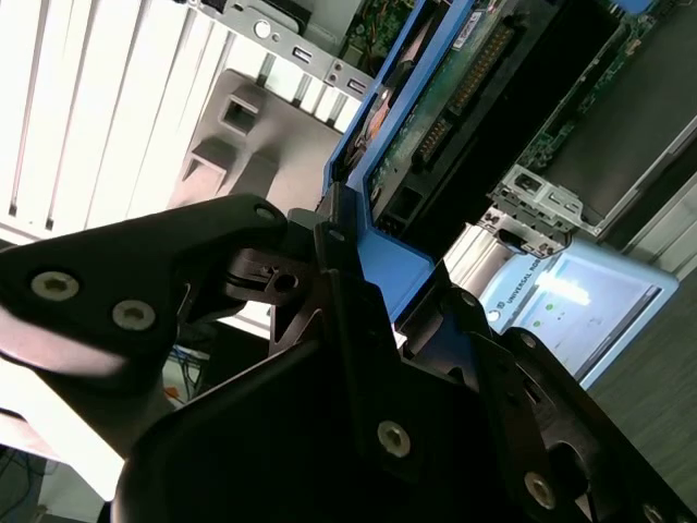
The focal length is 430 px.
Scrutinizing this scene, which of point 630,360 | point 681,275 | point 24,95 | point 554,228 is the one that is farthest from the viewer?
point 630,360

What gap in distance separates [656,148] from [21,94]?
0.570 metres

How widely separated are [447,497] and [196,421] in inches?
1.57

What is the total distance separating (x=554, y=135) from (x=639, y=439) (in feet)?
7.132

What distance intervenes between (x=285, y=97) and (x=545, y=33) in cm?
35.5

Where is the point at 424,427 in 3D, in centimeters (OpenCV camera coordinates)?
(1.3, 2.8, 7.1)

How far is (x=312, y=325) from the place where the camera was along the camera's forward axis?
0.311 ft

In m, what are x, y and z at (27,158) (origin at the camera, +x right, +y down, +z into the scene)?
(-0.344, -0.108, 0.459)

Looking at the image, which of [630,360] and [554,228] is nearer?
[554,228]

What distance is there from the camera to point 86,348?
0.061 m

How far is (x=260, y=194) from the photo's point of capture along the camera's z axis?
38.6 centimetres

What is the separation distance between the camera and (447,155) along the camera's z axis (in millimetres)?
128

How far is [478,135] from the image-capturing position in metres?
0.124

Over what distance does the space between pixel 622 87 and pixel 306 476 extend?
0.468 metres

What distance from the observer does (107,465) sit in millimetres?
63

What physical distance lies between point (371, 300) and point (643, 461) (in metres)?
0.068

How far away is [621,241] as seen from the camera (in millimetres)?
326

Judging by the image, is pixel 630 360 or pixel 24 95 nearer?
pixel 24 95

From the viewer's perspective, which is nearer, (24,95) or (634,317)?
(24,95)

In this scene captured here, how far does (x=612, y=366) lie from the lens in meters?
1.772

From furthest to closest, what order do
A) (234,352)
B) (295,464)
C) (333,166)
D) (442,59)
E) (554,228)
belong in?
(234,352) → (554,228) → (333,166) → (442,59) → (295,464)

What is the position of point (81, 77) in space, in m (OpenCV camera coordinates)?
(-0.262, -0.178, 0.419)

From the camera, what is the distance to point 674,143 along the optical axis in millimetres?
295
